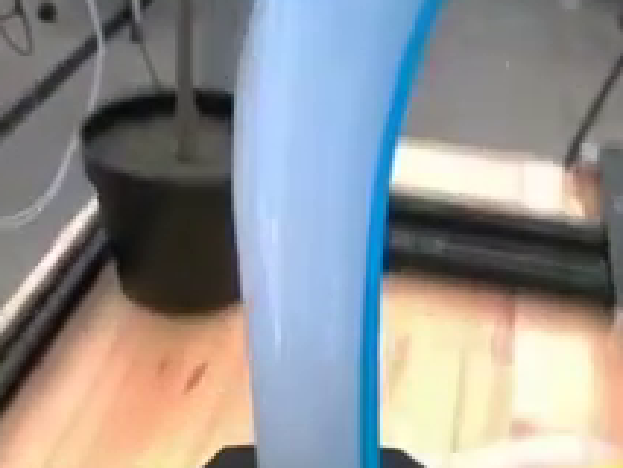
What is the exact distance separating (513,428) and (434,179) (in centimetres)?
25.3

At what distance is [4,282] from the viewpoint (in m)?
2.017

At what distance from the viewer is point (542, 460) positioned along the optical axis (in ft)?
0.816

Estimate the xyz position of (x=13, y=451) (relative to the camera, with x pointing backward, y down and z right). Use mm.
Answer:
(-435, 104, -143)

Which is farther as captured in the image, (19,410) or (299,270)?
(19,410)

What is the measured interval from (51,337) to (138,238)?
0.073m

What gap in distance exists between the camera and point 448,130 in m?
2.874

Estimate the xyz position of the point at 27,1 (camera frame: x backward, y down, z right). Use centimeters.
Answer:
(-332.3, -80.5, -99.4)

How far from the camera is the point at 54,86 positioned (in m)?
2.908

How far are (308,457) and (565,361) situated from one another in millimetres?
467

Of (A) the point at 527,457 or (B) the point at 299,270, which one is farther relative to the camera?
(A) the point at 527,457

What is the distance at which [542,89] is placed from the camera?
10.501 ft

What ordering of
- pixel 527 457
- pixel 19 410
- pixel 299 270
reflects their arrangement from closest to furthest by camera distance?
pixel 299 270 → pixel 527 457 → pixel 19 410

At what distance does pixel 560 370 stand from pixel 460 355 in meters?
0.054

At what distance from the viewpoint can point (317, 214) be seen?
8.9cm

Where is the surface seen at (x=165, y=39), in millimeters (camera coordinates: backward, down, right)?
(-3208, -641, -494)

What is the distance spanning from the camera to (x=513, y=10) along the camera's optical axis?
3842 mm

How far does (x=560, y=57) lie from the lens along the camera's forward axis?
3.443 metres

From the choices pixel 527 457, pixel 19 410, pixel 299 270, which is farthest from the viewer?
pixel 19 410

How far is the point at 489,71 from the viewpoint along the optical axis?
3.297 metres

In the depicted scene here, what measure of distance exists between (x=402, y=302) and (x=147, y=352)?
0.516 feet

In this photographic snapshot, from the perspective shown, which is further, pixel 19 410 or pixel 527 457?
pixel 19 410

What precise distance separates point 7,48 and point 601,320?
114.18 inches
